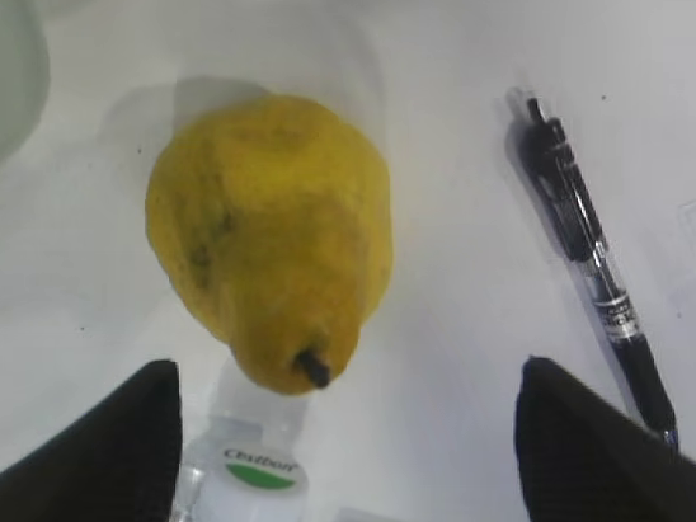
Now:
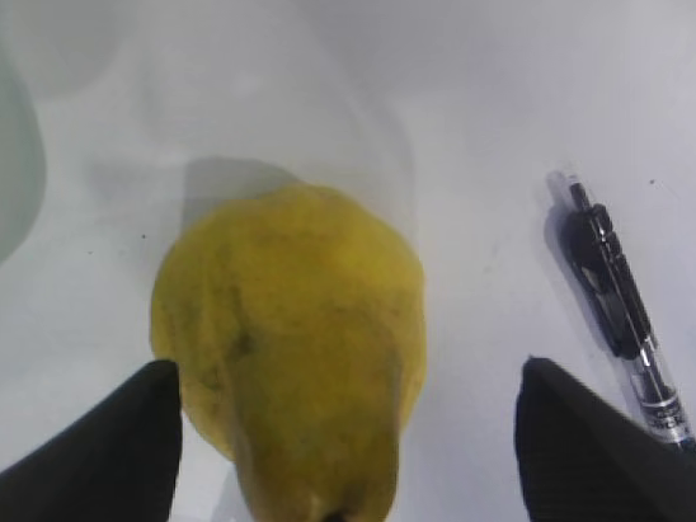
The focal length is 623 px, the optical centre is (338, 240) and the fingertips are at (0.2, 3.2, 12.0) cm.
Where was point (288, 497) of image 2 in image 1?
[266, 338]
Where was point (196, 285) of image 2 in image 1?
[184, 176]
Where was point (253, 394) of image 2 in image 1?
[235, 262]
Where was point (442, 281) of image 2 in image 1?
[411, 191]
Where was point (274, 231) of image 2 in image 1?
[252, 128]
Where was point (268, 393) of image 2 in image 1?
[248, 259]
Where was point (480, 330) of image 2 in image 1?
[447, 237]
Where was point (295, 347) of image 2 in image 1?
[270, 222]
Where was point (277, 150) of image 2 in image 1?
[257, 68]
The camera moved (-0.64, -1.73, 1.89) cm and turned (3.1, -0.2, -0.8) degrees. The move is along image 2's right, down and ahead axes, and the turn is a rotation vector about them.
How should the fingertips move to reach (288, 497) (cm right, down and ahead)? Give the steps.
In image 1: (266, 338)
Lens distortion: small
Without the rotation = (266, 338) rotated by (-3.1, 0.2, 0.8) degrees = (266, 372)
Disparity in y = 372 - 497 = -125 px
Pixels from centre = 372 - 240 = 132 px
Depth = (focal length · move down - pixels from centre · move ahead) / disparity = (623 · (-1.73) - 132 · 1.89) / (-125) = (-1077.79 - 249.48) / (-125) = -1327.27 / (-125) = 10.6 cm
Right of the camera = (x - centre x) · depth / focal length = (288 - 338) · 10.6 / 623 = -0.9 cm
Down from the camera = (y - centre y) · depth / focal length = (497 - 240) · 10.6 / 623 = 4.4 cm
From the fingertips = (right, down, depth) - fingertips = (-0.9, 4.4, 10.6) - (0.2, 3.2, 12.0) = (-1.1, 1.2, -1.4) cm
Would closing now pinch that exact spot? yes
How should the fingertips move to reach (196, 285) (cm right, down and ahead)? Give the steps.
In image 1: (184, 176)
Lens distortion: small
Without the rotation = (184, 176) rotated by (-3.1, 0.2, 0.8) degrees = (188, 208)
Disparity in y = 208 - 285 = -77 px
Pixels from centre = 208 - 240 = -32 px
Depth = (focal length · move down - pixels from centre · move ahead) / disparity = (623 · (-1.73) - (-32) · 1.89) / (-77) = (-1077.79 - (-60.48)) / (-77) = -1017.31 / (-77) = 13.2 cm
Right of the camera = (x - centre x) · depth / focal length = (196 - 338) · 13.2 / 623 = -3.0 cm
Down from the camera = (y - centre y) · depth / focal length = (285 - 240) · 13.2 / 623 = 1.0 cm
From the fingertips = (right, down, depth) - fingertips = (-3.0, 1.0, 13.2) - (0.2, 3.2, 12.0) = (-3.2, -2.2, 1.2) cm
Would closing now pinch that exact spot? no
